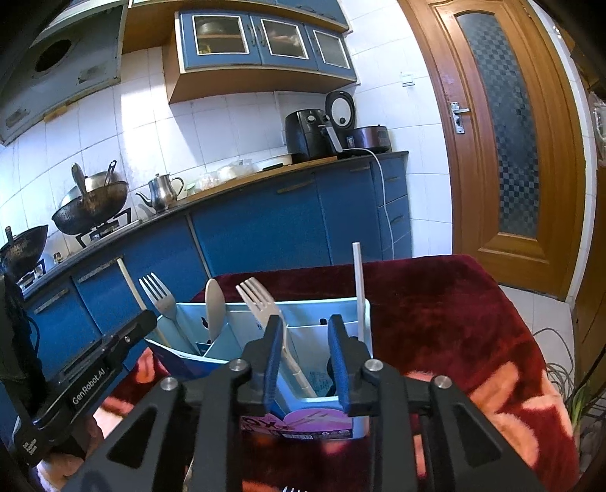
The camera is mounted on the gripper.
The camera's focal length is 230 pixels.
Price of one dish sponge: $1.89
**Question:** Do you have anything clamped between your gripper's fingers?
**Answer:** No, my gripper's fingers are apart and nothing appears to be clamped between them.

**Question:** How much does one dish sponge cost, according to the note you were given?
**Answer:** One dish sponge costs $1.89.

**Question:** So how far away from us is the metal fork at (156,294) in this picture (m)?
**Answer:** 0.201

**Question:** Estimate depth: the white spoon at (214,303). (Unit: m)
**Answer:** 0.171

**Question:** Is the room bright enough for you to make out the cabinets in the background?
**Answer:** Yes, the room is well lit and the cabinets are easy to make out.

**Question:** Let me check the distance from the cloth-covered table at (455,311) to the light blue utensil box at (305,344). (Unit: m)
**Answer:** 0.212

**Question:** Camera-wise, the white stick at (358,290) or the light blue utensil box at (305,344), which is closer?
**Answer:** white stick

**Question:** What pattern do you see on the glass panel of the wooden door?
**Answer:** A checkered pattern of small squares

